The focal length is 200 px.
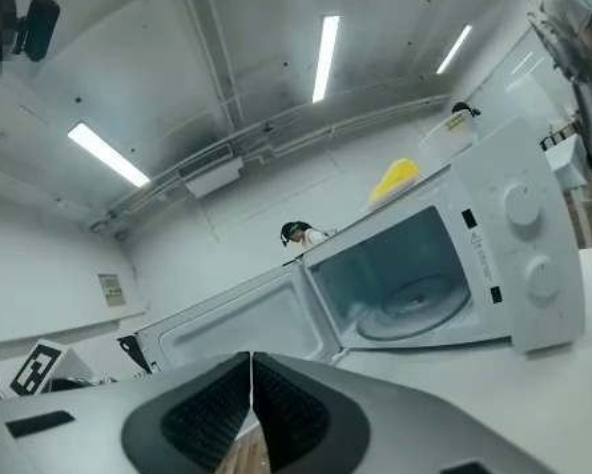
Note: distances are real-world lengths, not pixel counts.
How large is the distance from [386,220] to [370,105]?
4173 millimetres

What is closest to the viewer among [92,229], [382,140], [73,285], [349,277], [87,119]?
[349,277]

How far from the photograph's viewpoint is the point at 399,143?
374.5 centimetres

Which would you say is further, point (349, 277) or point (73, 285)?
point (73, 285)

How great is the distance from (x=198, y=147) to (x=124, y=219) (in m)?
1.779

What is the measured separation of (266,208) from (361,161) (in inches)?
75.47

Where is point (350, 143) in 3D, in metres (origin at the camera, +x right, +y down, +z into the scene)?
(1.049, -1.741, 3.658)

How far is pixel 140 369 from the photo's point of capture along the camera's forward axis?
1.943 m

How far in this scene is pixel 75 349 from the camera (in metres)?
1.171

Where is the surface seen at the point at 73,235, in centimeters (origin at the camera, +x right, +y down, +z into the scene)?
(-319.2, -13.7, 182.5)

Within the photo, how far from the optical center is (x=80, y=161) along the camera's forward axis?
1458mm

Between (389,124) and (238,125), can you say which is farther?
(389,124)

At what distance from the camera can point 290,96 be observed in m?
2.875

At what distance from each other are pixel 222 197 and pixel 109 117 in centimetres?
207.0

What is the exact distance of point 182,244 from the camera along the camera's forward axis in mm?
3049

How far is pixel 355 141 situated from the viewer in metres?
3.671

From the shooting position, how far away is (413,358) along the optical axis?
0.972ft

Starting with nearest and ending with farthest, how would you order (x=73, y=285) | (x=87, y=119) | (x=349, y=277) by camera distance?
(x=349, y=277)
(x=87, y=119)
(x=73, y=285)

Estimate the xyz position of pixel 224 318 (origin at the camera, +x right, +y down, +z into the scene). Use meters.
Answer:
(-0.118, 0.138, 0.303)

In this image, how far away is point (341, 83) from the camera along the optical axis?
3006 millimetres

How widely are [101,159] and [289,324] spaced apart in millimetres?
2368

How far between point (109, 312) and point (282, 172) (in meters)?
3.583
